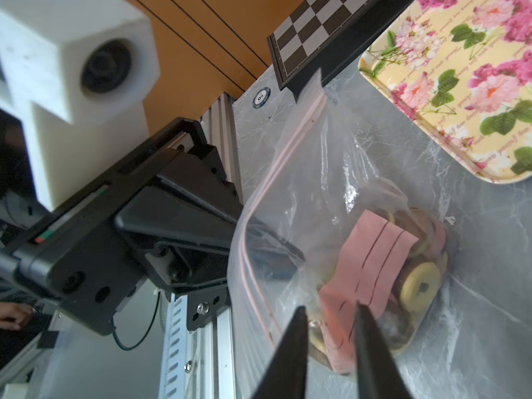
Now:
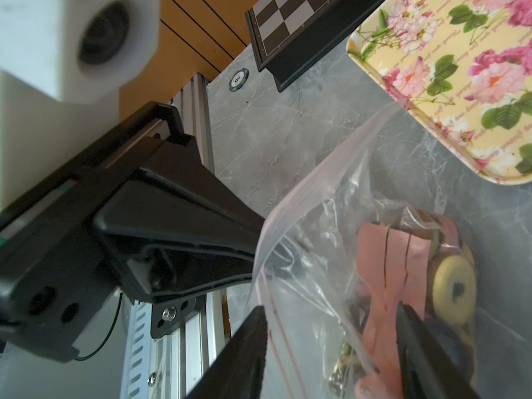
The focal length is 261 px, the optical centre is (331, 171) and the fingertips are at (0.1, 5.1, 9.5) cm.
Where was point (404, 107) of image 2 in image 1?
[410, 117]
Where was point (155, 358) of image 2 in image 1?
[191, 348]
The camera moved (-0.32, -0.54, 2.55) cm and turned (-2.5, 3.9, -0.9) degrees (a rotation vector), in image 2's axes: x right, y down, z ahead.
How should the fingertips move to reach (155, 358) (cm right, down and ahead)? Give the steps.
Same point in image 1: (191, 348)
Lens distortion: small
With the camera's turn undone = (191, 348) rotated by (2.5, -3.9, 0.9) degrees = (169, 336)
Parallax in y = 336 − 358 = -22 px
Pixels from centre = 336 − 171 = 165 px
Depth = (focal length × move down − pixels from centre × move ahead) / parallax = (261 × (-0.54) − 165 × 2.55) / (-22) = (-140.94 − 420.75) / (-22) = -561.69 / (-22) = 25.5 cm
Right of the camera ≈ -17.2 cm
Down from the camera ≈ 17.2 cm
From the fingertips = (right, down, depth) − fingertips = (-17.2, 17.2, 25.5) − (0.1, 5.1, 9.5) = (-17.3, 12.1, 16.0) cm
Would closing now pinch that exact spot? no
